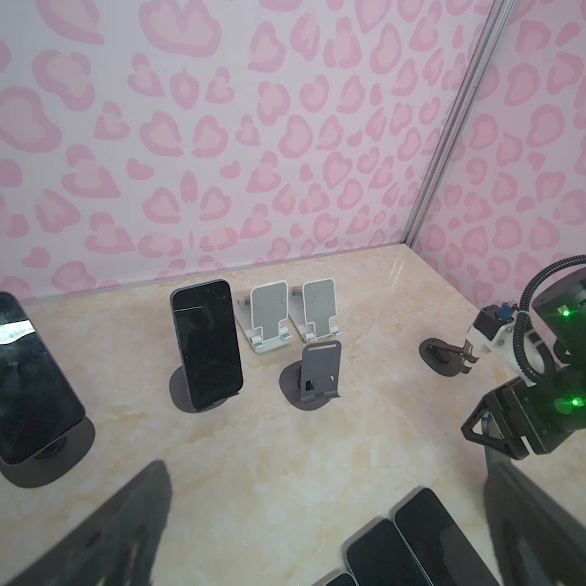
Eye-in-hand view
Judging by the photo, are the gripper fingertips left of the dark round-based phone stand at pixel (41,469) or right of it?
right
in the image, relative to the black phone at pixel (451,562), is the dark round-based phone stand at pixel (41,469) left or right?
left
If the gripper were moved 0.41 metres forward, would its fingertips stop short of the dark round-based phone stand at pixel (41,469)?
No
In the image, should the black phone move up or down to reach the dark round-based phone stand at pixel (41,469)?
up
